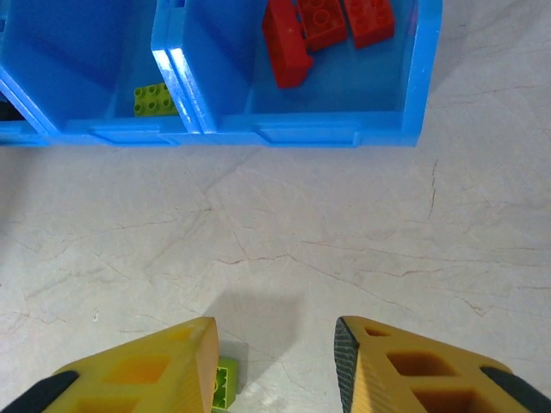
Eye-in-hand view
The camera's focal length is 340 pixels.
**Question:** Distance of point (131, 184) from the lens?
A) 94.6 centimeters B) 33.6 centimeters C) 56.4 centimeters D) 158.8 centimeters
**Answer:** B)

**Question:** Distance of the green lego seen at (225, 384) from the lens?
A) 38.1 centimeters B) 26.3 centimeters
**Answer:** B)

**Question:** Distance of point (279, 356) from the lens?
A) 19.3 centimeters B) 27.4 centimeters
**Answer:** B)

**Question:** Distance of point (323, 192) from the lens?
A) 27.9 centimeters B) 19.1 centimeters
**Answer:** A)

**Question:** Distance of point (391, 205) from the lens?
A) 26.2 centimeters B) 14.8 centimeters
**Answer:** A)

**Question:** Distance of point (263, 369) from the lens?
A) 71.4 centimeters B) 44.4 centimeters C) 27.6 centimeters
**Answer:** C)

